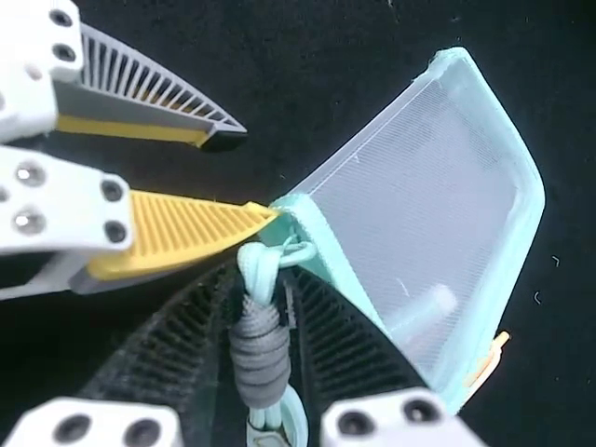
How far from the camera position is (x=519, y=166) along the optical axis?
1.003ft

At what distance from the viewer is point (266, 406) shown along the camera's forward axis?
13.2 centimetres

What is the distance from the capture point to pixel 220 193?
0.818 feet

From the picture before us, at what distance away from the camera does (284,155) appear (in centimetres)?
26.2

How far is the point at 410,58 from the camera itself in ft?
0.97

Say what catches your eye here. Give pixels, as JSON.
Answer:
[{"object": "zipper pull cord", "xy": [256, 339]}]

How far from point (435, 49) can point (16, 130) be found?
0.933 feet

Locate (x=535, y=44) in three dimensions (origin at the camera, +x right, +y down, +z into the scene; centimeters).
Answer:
(18.8, -13.4, 32.9)

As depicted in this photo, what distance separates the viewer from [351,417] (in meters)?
0.08

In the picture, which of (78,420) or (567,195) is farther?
(567,195)

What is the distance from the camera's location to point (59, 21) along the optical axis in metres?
0.11

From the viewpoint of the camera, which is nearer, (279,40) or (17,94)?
(17,94)

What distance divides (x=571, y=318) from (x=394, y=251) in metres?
0.15

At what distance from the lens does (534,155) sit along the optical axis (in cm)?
31.2

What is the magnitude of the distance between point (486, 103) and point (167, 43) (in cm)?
22.0

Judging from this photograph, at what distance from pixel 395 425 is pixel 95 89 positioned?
0.11 meters

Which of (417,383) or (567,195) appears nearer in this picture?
(417,383)

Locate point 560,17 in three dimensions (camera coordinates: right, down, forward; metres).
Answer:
(0.217, -0.162, 0.341)
